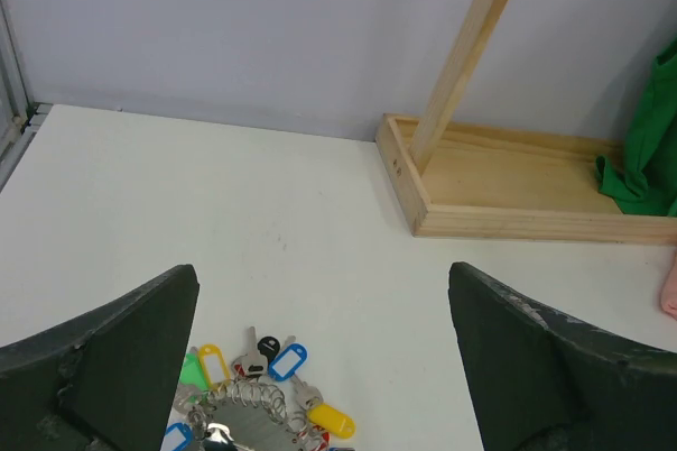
Prompt: Starting at the yellow tag @ (212, 361) in the picture, which direction, left or right, leads horizontally to the yellow-tagged key @ (334, 421)?
a. left
b. right
Response: b.

Prompt: In standard image pixel coordinates, would the check x(the yellow tag @ (212, 361)) > x(the yellow-tagged key @ (334, 421)) pass?
a. no
b. yes
Response: a.

